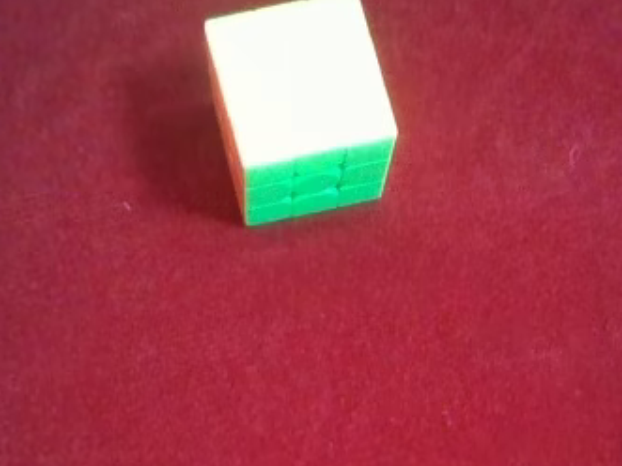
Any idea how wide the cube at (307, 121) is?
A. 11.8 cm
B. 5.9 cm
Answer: B. 5.9 cm
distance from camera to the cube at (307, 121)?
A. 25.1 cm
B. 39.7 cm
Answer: B. 39.7 cm
